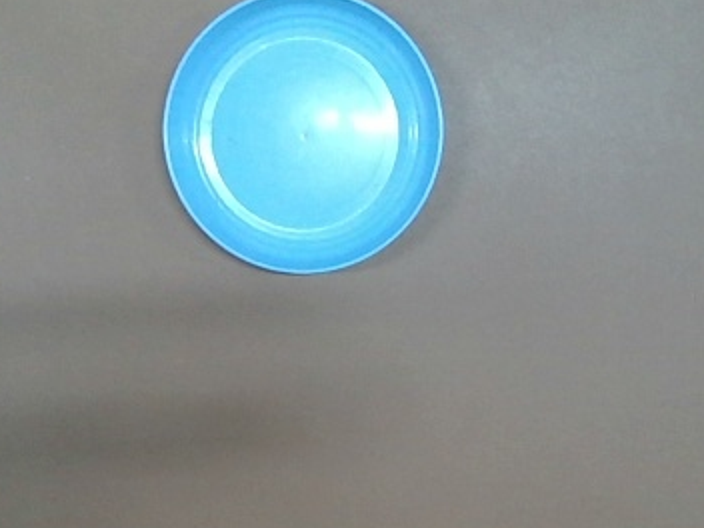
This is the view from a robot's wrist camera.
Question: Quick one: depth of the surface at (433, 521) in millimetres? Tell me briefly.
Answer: The depth at the surface at (433, 521) is 597 millimeters.

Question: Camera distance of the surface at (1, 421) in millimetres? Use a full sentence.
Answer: Relative to the camera, the surface at (1, 421) sits at a depth of 593 millimeters.

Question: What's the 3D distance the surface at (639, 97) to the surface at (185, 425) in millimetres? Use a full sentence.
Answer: Going straight from the surface at (639, 97) to the surface at (185, 425) covers 415 millimeters.

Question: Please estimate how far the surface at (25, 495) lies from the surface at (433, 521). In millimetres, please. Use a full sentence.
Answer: Going straight from the surface at (25, 495) to the surface at (433, 521) covers 326 millimeters.

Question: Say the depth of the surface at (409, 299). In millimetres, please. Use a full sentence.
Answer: The distance between the lens and the surface at (409, 299) is 581 millimeters.

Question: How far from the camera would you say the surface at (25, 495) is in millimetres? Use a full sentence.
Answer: The surface at (25, 495) lies at roughly 598 millimeters from the camera.

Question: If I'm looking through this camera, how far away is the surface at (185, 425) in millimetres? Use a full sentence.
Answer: In this image, the depth of the surface at (185, 425) is roughly 592 millimeters.

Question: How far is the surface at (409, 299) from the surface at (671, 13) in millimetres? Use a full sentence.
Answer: Measured point to point, the surface at (409, 299) and the surface at (671, 13) are 273 millimeters apart.

